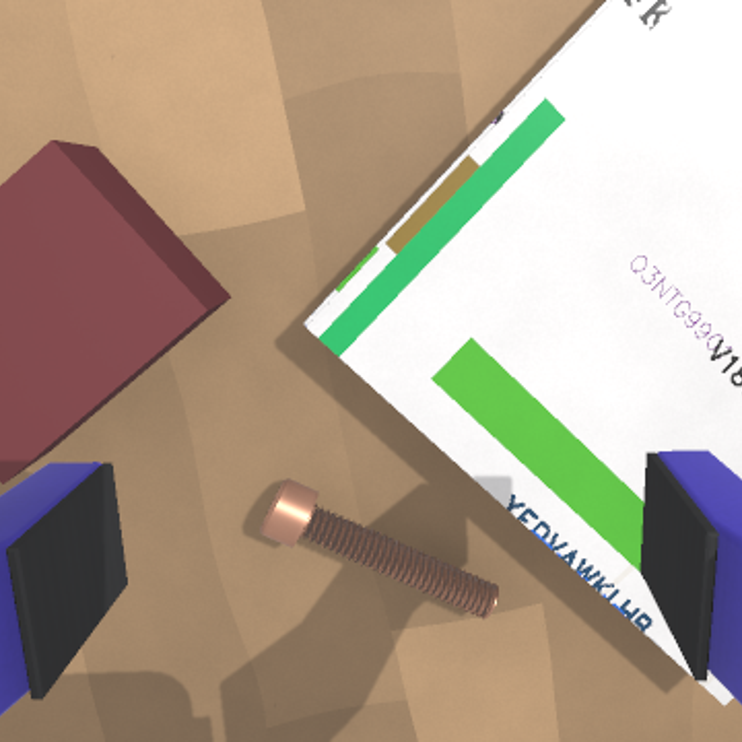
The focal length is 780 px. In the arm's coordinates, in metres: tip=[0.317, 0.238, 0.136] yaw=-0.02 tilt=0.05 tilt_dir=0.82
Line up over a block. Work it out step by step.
Block: pixel (38, 308)
Spot straight below the gripper: (392, 415)
Offset right in the picture ≈ -0.076 m
Offset up in the picture ≈ 0.032 m
Picture right, in the arm's axes = (cos(yaw), sin(yaw)) = (cos(-0.02), sin(-0.02)) = (1.000, -0.020)
Picture up, in the arm's axes = (-sin(yaw), cos(yaw)) = (0.020, 1.000)
Move = offset right * picture right + offset up * picture up = -0.076 * (1.000, -0.020) + 0.032 * (0.020, 1.000) = (-0.075, 0.034) m
Target = tip + move = (0.317, 0.238) + (-0.075, 0.034) = (0.242, 0.272) m
Distance to move = sqrt((-0.075)^2 + 0.034^2) = 0.082 m
Already lined up (within 0.02 m)? 0.082 >= 0.02, so no
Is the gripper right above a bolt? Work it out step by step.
Bolt: pixel (374, 549)
Spot straight below the gripper: (392, 415)
Offset right in the picture ≈ -0.005 m
Offset up in the picture ≈ -0.033 m
Picture right, in the arm's axes = (cos(yaw), sin(yaw)) = (cos(-0.02), sin(-0.02)) = (1.000, -0.020)
Picture up, in the arm's axes = (-sin(yaw), cos(yaw)) = (0.020, 1.000)
Move = offset right * picture right + offset up * picture up = -0.005 * (1.000, -0.020) + (-0.033) * (0.020, 1.000) = (-0.006, -0.033) m
Target = tip + move = (0.317, 0.238) + (-0.006, -0.033) = (0.311, 0.205) m
Distance to move = sqrt((-0.006)^2 + (-0.033)^2) = 0.034 m
Lined up (within 0.02 m)? 0.034 >= 0.02, so no
